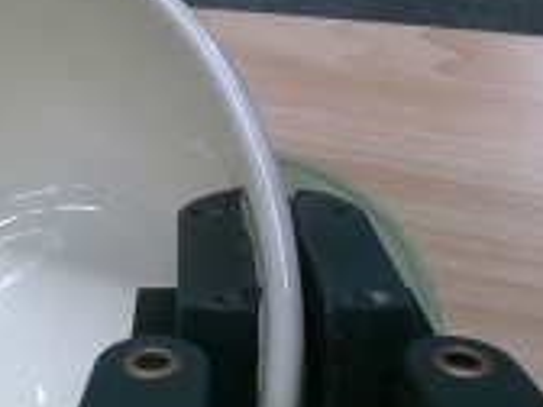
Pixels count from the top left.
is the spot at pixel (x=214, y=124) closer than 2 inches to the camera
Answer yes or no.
No.
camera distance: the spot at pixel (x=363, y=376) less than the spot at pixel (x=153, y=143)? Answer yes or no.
Yes.
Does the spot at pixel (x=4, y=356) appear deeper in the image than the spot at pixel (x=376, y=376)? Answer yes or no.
Yes.
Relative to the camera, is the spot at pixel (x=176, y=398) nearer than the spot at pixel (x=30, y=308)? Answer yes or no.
Yes.
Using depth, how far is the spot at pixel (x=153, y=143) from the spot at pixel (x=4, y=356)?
The actual distance between the spot at pixel (x=153, y=143) and the spot at pixel (x=4, y=356) is close to 2.6 inches.
